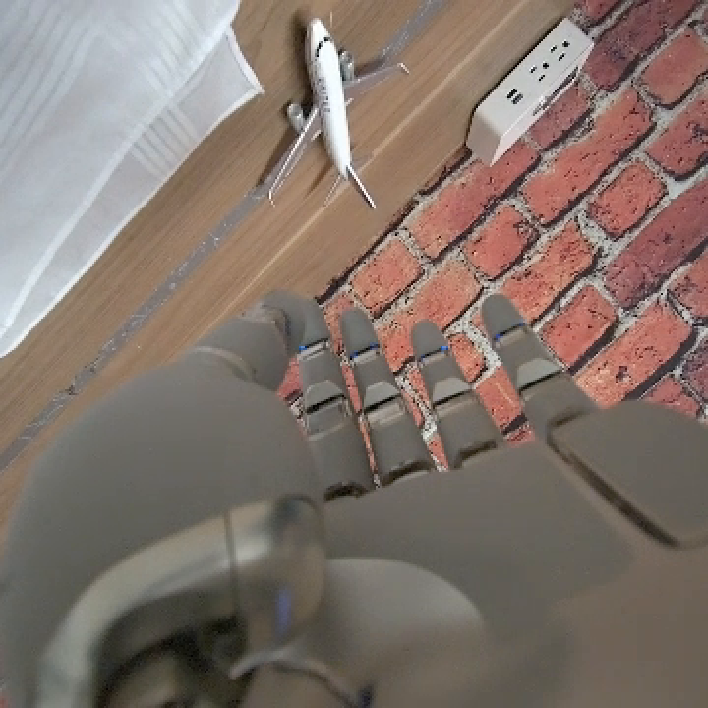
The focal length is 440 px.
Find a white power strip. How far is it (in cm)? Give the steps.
Position in the image: (522, 97)
Opposite edges: (510, 75), (545, 109)
Apparent size = sqrt((545 - 510)^2 + (109 - 75)^2) = 49 px
Real size ≈ 5.5 cm
Distance from the camera = focal length * real size / apparent size = 440 * 5.5 / 49 = 49.4 cm
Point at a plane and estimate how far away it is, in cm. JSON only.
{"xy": [339, 85], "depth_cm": 25.3}
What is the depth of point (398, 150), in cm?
43.8
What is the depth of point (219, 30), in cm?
18.7
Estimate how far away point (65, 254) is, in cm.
22.2
